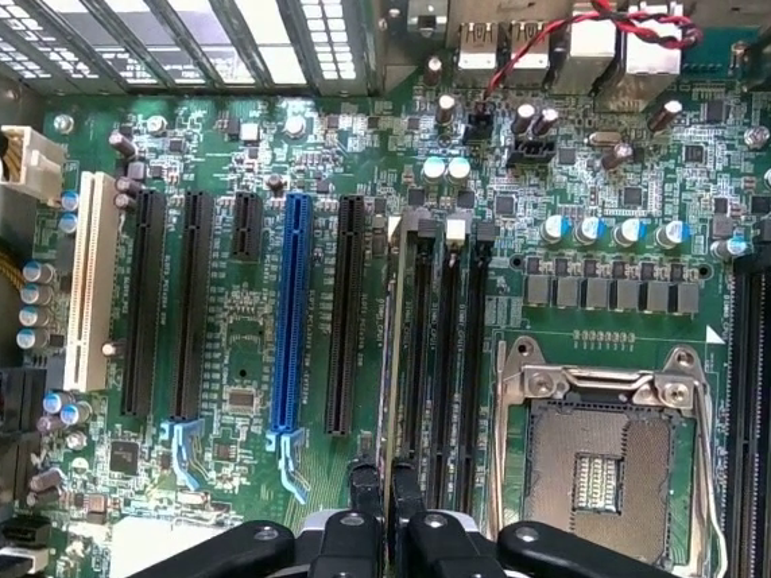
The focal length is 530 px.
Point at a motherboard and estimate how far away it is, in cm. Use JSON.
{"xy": [287, 290], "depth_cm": 20.1}
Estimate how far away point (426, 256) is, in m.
0.198
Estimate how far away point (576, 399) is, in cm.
19.2
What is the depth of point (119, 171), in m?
0.219
